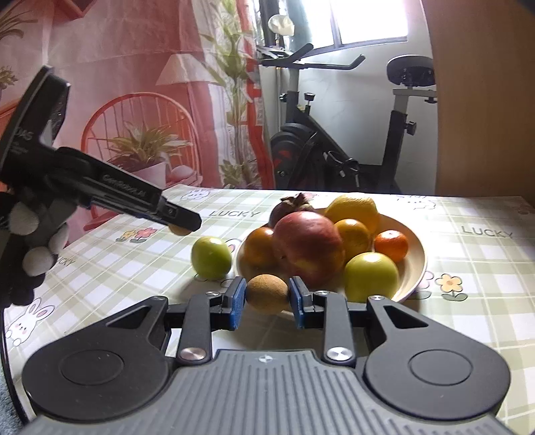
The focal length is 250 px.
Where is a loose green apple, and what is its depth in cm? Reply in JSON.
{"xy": [211, 258], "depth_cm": 24.8}
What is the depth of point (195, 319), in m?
0.075
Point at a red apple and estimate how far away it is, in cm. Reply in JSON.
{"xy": [308, 244], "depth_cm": 20.0}
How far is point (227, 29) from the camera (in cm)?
85.1
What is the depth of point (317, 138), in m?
1.123
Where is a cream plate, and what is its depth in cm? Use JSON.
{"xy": [418, 264], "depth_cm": 20.0}
